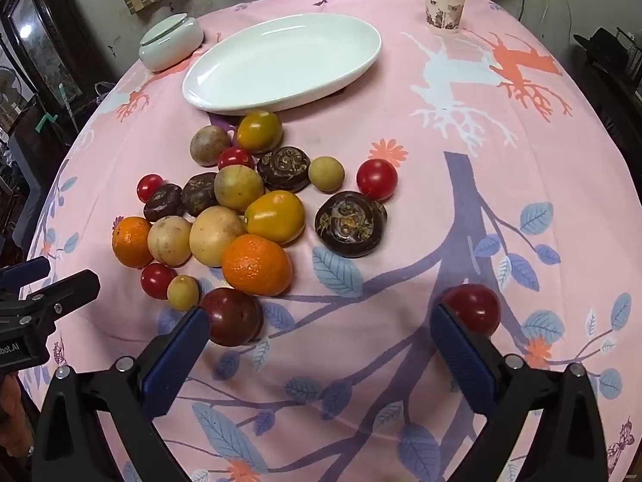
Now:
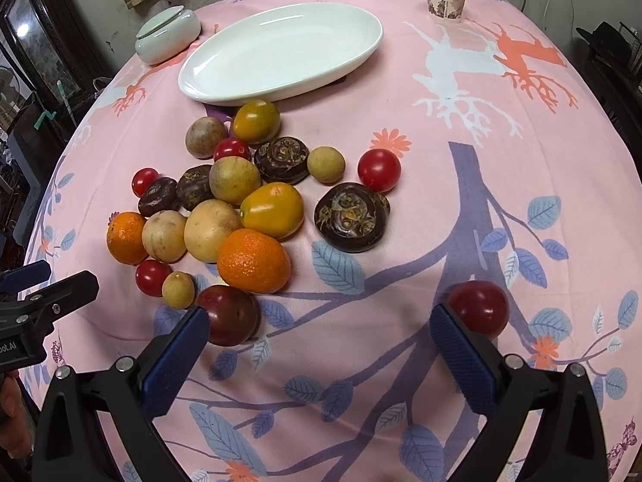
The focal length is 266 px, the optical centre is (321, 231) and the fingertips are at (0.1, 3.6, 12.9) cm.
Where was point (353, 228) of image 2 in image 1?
[352, 234]
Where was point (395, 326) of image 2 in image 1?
[392, 327]
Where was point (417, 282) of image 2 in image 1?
[413, 286]
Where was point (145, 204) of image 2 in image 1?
[150, 210]
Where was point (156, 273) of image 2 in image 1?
[161, 276]
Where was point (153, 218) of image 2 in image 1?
[158, 223]
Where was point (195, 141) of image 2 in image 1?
[199, 149]
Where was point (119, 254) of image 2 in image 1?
[124, 258]
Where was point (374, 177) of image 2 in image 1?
[372, 186]
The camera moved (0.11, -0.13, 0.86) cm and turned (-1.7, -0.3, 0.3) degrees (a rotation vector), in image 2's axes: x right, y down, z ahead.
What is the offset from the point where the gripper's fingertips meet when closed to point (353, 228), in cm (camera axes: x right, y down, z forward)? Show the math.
In image 1: (352, 234)
Lens distortion: small
Corrected for the turn = (352, 234) rotated by (1.7, 0.3, -0.3) degrees = (353, 226)
Disparity in y = 226 - 228 = -2 px, too small to triangulate
Depth ≈ 15.9 cm
Right of the camera = (x - centre x) × depth / focal length = (353 - 321) × 15.9 / 266 = 1.9 cm
Down from the camera = (y - centre y) × depth / focal length = (228 - 231) × 15.9 / 266 = -0.2 cm
From the fingertips = (right, down, depth) - fingertips = (1.9, -0.2, 15.9) - (0.1, 3.6, 12.9) = (1.8, -3.8, 3.0) cm
Between the fingers? no
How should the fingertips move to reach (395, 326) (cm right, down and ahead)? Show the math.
In image 1: (392, 327)
Lens distortion: small
Corrected for the turn = (392, 327) rotated by (1.7, 0.3, -0.3) degrees = (393, 318)
Disparity in y = 318 - 326 = -8 px, too small to triangulate
Depth ≈ 15.1 cm
Right of the camera ≈ 4.6 cm
Down from the camera ≈ 5.8 cm
From the fingertips = (right, down, depth) - fingertips = (4.6, 5.8, 15.1) - (0.1, 3.6, 12.9) = (4.5, 2.2, 2.2) cm
Between the fingers? no
